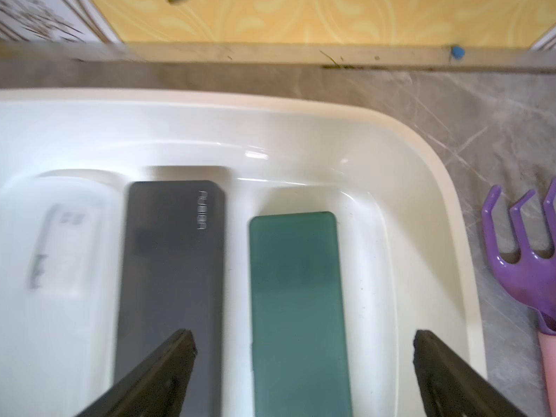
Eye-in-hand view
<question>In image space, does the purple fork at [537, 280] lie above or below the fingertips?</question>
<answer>above</answer>
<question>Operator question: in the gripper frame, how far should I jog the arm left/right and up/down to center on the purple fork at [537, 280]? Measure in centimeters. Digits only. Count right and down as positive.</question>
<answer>(20.5, 5.4)</answer>
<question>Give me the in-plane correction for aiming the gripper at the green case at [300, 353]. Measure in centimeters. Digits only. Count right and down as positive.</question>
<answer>(0.1, 7.5)</answer>
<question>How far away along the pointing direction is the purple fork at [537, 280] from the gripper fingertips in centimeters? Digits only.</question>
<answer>9.3</answer>
